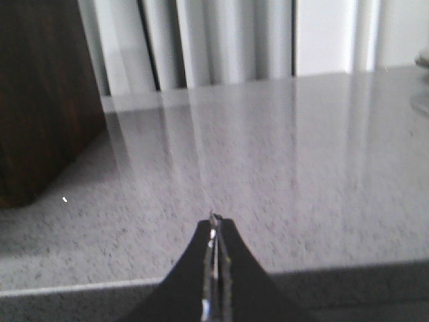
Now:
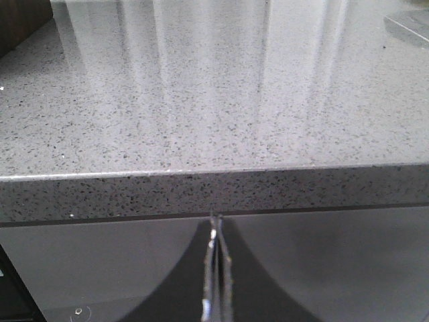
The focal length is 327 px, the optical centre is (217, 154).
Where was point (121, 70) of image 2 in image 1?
[166, 174]
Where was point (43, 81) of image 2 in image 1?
[99, 190]
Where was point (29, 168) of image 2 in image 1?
[88, 278]
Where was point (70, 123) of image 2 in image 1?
[123, 230]
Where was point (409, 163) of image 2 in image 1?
out of view
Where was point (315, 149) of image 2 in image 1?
[353, 245]
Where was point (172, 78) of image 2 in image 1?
[211, 179]
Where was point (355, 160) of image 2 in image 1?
[394, 256]
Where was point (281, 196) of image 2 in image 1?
[325, 295]
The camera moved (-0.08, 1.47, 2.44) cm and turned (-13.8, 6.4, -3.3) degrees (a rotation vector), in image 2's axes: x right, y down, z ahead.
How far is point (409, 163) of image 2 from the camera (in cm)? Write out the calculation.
Same point in image 1: out of view, so can't triangulate
Estimated depth ≈ 22.1 cm
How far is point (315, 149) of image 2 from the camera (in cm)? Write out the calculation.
Same point in image 1: (353, 245)
Lens distortion: small
Corrected for the turn = (353, 245) rotated by (13.8, -6.4, 3.3) degrees = (305, 168)
Parallax in y = 168 − 149 = 19 px
Pixels from centre = 168 − 154 = 14 px
Depth = (focal length × move down − pixels from centre × move ahead) / parallax = (327 × 1.47 − 14 × 2.44) / 19 = (480.69 − 34.16) / 19 = 446.53 / 19 = 23.5 cm
